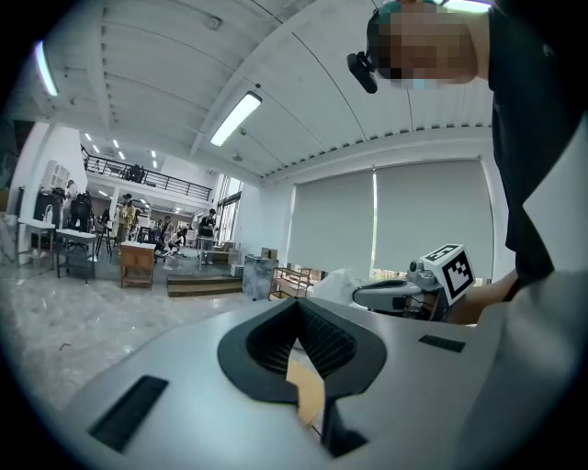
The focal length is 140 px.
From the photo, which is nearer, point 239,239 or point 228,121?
point 228,121

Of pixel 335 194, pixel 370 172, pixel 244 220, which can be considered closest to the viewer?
pixel 370 172

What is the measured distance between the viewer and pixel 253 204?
159.21 inches

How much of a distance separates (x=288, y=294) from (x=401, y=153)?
10.660ft

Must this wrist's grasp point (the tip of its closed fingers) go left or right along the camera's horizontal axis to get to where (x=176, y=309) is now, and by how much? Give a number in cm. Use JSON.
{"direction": "left", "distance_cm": 170.7}

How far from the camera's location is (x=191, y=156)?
7.692 ft

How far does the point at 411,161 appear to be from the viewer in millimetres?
1645

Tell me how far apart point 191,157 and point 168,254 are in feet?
9.782

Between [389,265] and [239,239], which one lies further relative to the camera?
[239,239]

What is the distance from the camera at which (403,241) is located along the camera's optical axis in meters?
1.723

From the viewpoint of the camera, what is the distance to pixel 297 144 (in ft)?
7.538

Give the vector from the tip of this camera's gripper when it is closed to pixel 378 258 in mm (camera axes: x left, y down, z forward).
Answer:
(-1271, 361, 1826)

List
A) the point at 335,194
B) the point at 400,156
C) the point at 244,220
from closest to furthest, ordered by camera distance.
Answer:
the point at 400,156 < the point at 335,194 < the point at 244,220

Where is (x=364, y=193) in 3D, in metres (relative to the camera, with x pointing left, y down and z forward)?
(-1.185, -0.660, 2.190)

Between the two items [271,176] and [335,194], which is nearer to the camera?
[335,194]

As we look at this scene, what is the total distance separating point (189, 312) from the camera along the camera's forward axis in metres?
1.533

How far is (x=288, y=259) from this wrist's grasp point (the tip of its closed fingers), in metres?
3.070

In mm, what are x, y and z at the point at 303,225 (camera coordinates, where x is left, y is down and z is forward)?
(-185, -136, 2968)

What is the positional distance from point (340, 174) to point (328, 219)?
35.99 inches

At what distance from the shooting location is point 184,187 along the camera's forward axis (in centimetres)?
508.7

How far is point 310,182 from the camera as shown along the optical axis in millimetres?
2990

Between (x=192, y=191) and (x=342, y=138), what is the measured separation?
6.092 metres

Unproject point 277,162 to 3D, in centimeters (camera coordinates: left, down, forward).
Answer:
(38.9, -158.8, 295.2)

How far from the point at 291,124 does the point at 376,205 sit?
72.50 inches

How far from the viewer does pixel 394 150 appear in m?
1.732

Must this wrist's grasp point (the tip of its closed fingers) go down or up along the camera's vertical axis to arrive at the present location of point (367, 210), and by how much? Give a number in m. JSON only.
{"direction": "up", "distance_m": 0.402}

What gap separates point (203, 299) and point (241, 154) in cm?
300.3
